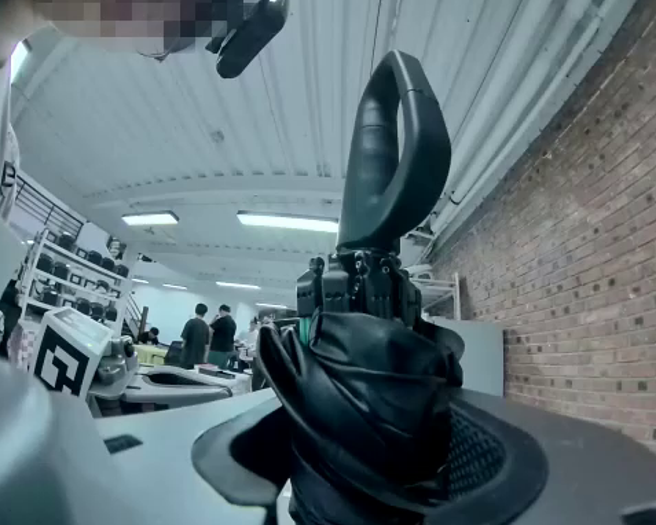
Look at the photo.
**Can you tell me whether the surface at (488,366) or the surface at (242,231) is closer to the camera?
a) the surface at (242,231) b) the surface at (488,366)**
b)

**Distance of the surface at (314,245) from the lens?
a) 3.64 metres b) 0.59 metres c) 1.99 metres d) 1.08 metres**
a)

**What is the direct line distance between the surface at (242,231) and the surface at (314,245)?
a) 3.33 metres b) 1.24 metres c) 2.03 metres d) 0.76 metres**
b)

**how much behind the surface at (512,285) is the surface at (411,261)
a) 1.03 metres b) 1.81 metres**
b)

**The surface at (267,127) and the surface at (321,206): which is further from the camera?
a) the surface at (321,206) b) the surface at (267,127)**
a)

**Can you measure the surface at (267,127) to the surface at (488,366)?
a) 4.46 metres b) 14.83 metres c) 2.45 metres d) 8.13 metres**
c)

